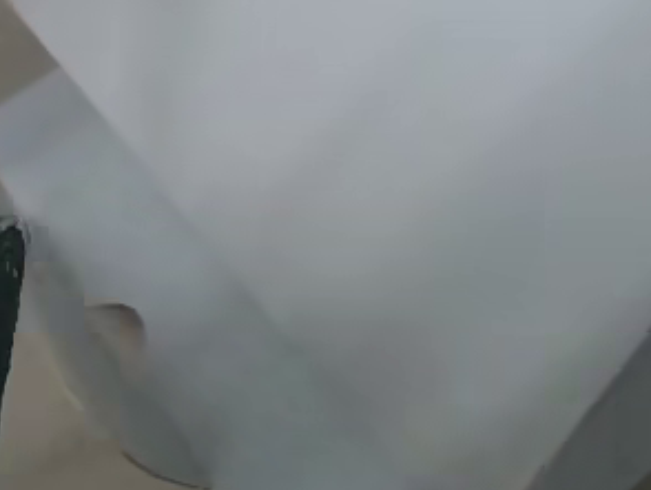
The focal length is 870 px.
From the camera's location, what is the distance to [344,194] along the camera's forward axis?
105 mm

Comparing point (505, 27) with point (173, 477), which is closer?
point (505, 27)

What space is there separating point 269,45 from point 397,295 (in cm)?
4.1

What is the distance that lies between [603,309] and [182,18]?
0.08 m

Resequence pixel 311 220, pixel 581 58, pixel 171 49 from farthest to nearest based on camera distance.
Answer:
1. pixel 171 49
2. pixel 311 220
3. pixel 581 58

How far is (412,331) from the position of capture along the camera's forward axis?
97mm

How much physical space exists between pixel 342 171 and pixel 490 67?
22 mm

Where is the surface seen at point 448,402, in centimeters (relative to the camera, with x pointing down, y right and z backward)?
(1.6, 1.2, -9.4)

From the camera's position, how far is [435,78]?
97 mm

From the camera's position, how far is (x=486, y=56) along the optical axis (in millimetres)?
93

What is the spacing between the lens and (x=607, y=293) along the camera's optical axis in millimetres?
84

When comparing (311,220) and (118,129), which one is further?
(118,129)

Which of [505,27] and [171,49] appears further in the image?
[171,49]

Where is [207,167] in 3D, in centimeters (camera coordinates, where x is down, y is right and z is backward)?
(-1.1, -1.8, -12.6)

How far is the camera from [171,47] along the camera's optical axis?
13.5cm

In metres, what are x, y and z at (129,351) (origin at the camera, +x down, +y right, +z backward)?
(0.020, -0.037, -0.162)

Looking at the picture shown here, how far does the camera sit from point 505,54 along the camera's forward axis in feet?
0.30

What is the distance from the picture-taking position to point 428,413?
95 millimetres

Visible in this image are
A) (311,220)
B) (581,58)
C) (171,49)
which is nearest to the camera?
(581,58)

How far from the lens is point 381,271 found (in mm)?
100

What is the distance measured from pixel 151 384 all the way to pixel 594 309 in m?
0.09

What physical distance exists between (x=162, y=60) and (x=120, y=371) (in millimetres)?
58

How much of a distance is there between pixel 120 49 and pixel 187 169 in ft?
0.10
